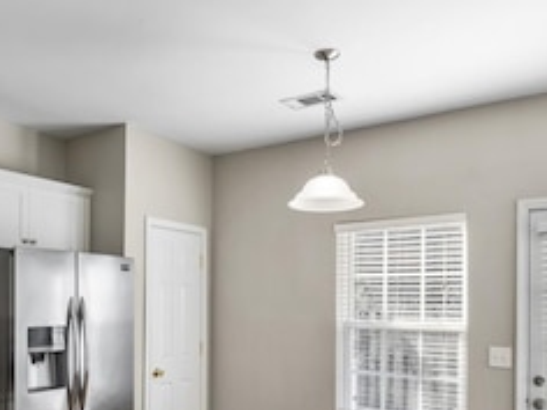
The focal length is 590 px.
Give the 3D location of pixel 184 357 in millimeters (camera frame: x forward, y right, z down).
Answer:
(4553, -730, 1253)

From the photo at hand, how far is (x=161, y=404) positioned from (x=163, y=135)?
2.05m

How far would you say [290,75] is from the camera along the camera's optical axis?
3.47m

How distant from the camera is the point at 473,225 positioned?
3.86 meters

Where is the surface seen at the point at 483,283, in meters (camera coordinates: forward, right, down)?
(3.77, 1.30, 0.53)

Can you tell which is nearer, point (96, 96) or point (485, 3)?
point (485, 3)

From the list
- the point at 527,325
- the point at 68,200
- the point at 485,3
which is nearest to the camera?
the point at 485,3

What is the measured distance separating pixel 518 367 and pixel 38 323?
288cm

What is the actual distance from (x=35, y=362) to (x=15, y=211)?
41.8 inches

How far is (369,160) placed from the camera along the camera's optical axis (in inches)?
171

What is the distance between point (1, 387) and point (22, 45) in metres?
1.86

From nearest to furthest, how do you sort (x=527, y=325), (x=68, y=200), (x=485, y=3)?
(x=485, y=3) < (x=527, y=325) < (x=68, y=200)

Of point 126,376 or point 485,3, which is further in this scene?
point 126,376

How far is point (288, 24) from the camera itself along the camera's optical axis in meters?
2.91

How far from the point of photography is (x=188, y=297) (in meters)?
4.70

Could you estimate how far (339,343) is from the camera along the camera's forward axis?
4.25 m

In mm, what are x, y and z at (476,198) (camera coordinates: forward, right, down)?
(3883, 1264, -2)

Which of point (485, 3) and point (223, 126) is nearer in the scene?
point (485, 3)

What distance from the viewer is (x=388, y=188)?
13.9ft

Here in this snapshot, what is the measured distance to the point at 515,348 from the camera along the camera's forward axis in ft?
11.7

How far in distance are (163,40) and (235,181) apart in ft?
6.60

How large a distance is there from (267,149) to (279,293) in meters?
1.15

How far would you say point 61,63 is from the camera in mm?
3279
